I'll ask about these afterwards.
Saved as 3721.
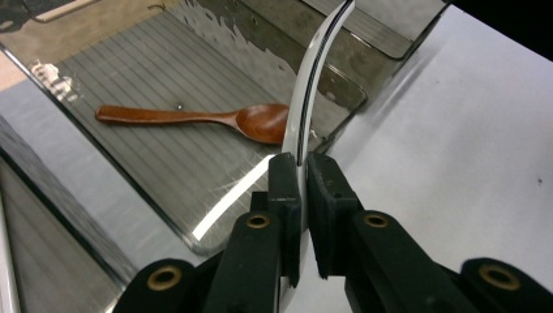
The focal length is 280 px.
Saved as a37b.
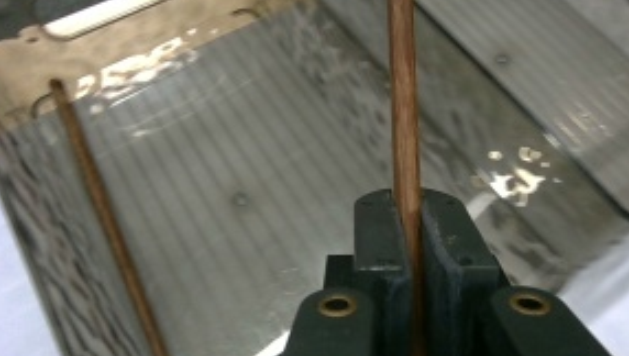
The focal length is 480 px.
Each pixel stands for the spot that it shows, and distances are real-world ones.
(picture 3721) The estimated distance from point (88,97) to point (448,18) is 17.7 inches.
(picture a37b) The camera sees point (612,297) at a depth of 8.8 inches.
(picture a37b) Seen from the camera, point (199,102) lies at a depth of 11.5 inches.
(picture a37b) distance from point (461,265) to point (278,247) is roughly 6.9 inches
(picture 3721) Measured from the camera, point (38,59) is 10.1 inches away.
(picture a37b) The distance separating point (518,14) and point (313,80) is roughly 6.0 inches.
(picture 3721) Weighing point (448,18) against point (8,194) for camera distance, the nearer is point (8,194).
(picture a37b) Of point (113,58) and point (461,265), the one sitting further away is point (113,58).
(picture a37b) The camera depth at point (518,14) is 12.4 inches.
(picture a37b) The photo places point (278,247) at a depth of 9.6 inches.
